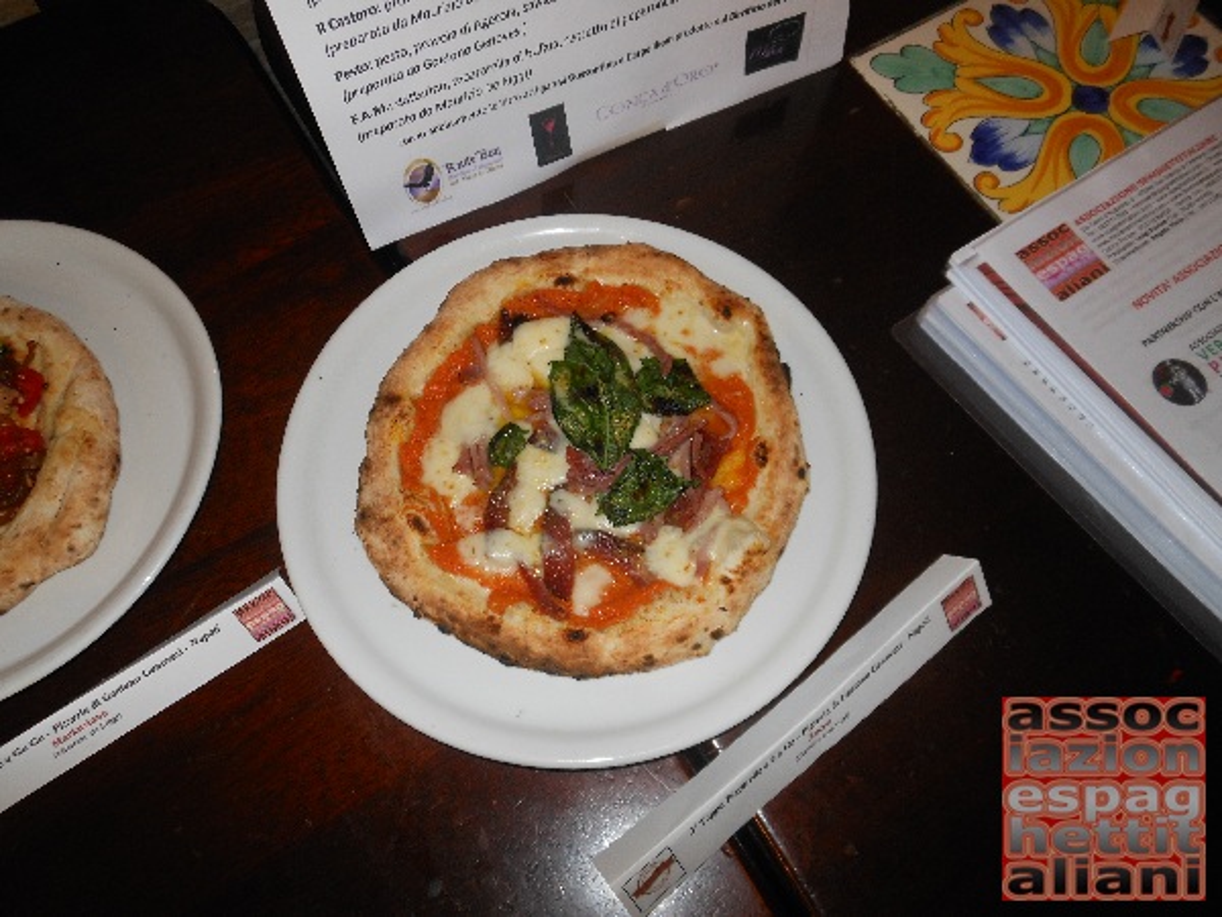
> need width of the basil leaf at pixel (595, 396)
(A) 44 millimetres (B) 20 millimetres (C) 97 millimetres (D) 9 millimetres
(A)
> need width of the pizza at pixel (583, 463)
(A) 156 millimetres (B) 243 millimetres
(B)
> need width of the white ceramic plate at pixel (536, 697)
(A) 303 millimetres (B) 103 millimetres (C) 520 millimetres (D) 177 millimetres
(A)
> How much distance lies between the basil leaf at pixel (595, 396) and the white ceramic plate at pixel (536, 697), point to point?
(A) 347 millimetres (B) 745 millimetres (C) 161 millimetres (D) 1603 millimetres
(C)
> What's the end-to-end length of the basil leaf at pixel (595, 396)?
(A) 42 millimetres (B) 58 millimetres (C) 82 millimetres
(C)
